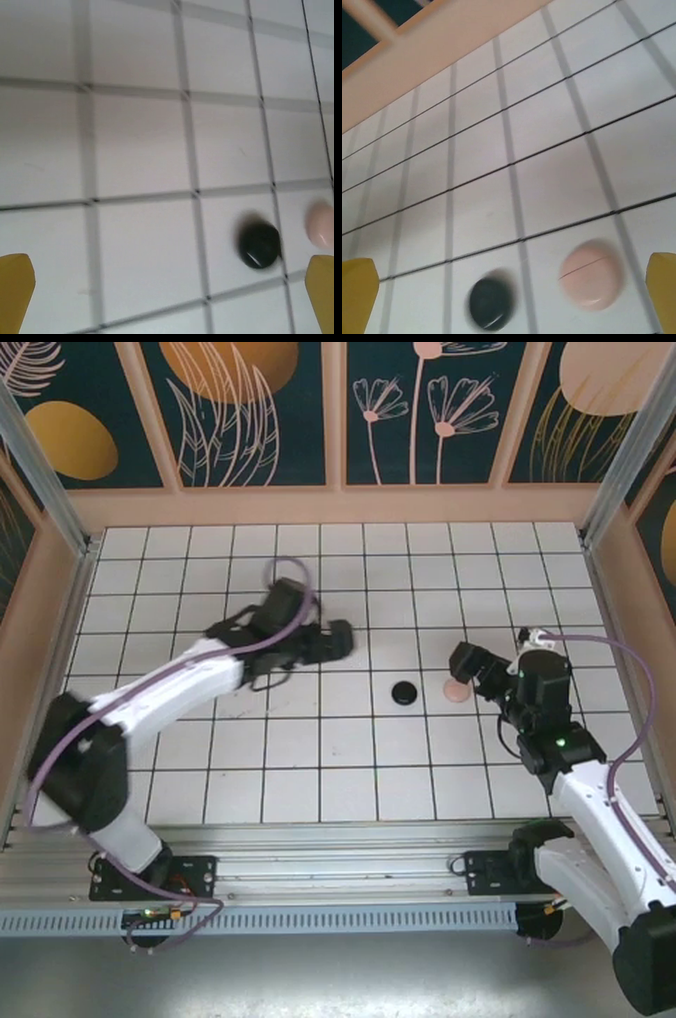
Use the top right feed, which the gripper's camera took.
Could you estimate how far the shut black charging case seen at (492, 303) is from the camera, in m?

0.259 meters

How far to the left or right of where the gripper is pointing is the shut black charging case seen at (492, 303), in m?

0.013 meters to the left

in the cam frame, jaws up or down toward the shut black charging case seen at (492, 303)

down

